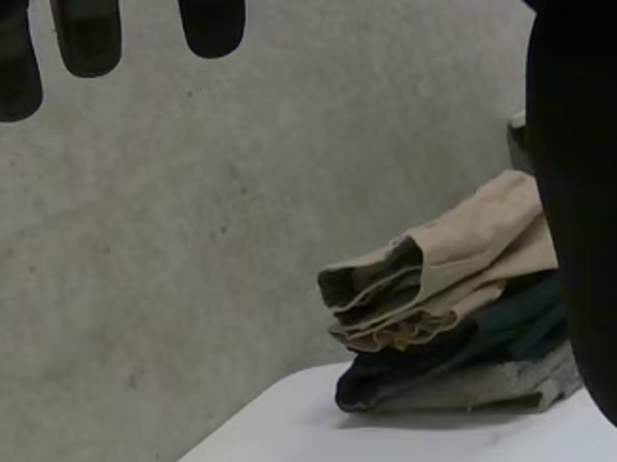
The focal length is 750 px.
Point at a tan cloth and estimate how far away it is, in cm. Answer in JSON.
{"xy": [370, 291], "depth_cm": 62.2}
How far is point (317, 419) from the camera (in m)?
0.776
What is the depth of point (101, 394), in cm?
79.2
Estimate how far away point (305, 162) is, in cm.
111.0
